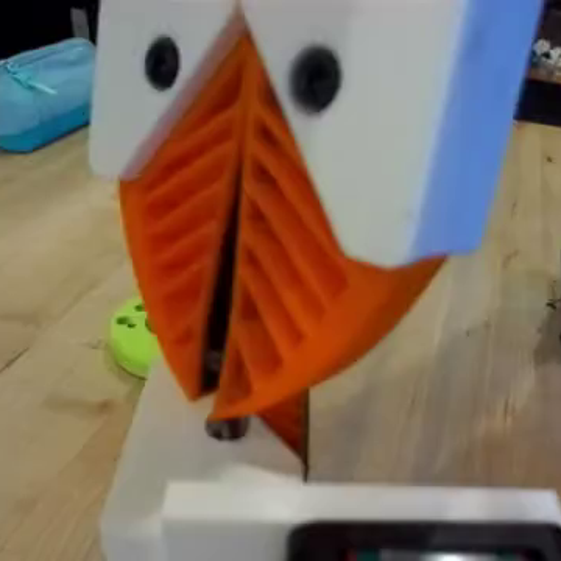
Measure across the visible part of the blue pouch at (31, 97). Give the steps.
True size ≈ 11.6 cm
Edge pixels: (20, 54), (45, 145)
Size in pixels = √((45 - 20)² + (145 - 54)²) = 94 px
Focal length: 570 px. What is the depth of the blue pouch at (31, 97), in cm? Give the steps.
Depth = focal length × true size / size in pixels = 570 × 11.6 / 94 = 70.3 cm
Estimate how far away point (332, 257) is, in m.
0.117
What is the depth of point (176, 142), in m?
0.139
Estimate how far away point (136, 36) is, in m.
0.136
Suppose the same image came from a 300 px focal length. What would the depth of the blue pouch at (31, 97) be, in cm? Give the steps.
Depth = focal length × true size / size in pixels = 300 × 11.6 / 94 = 37.0 cm
